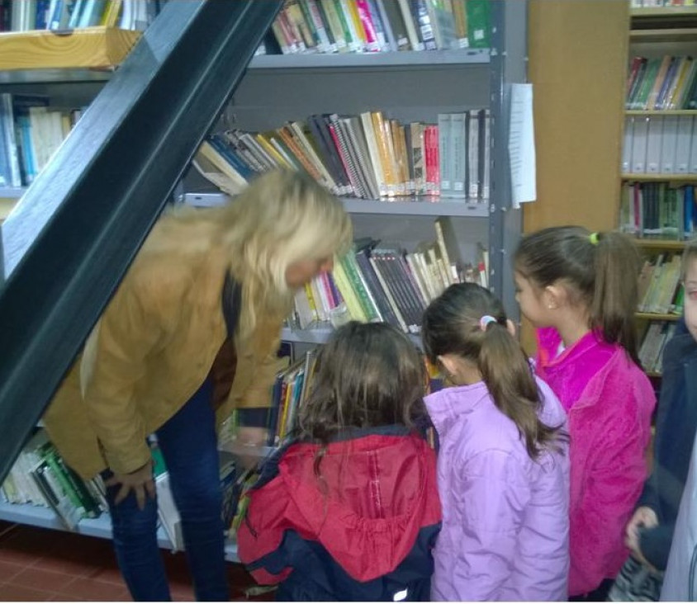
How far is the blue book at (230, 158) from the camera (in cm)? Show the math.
Endpoints: (212, 135), (254, 177)
Physical size ≈ 17.1 cm
Size in pixels = √((254 - 212)² + (177 - 135)²) = 59 px
Focal length ≈ 690 px
Distance from the camera = focal length · physical size / size in pixels = 690 · 17.1 / 59 = 200.0 cm
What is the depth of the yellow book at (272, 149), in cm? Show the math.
Endpoints: (256, 135), (295, 168)
Physical size ≈ 14.8 cm
Size in pixels = √((295 - 256)² + (168 - 135)²) = 51 px
Distance from the camera = focal length · physical size / size in pixels = 690 · 14.8 / 51 = 200.2 cm
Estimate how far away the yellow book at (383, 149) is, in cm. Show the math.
Endpoints: (377, 112), (395, 196)
Physical size ≈ 23.6 cm
Size in pixels = √((395 - 377)² + (196 - 112)²) = 86 px
Distance from the camera = focal length · physical size / size in pixels = 690 · 23.6 / 86 = 189.3 cm
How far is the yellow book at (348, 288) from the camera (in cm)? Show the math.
Endpoints: (336, 262), (360, 320)
Physical size ≈ 18.2 cm
Size in pixels = √((360 - 336)² + (320 - 262)²) = 63 px
Distance from the camera = focal length · physical size / size in pixels = 690 · 18.2 / 63 = 199.3 cm
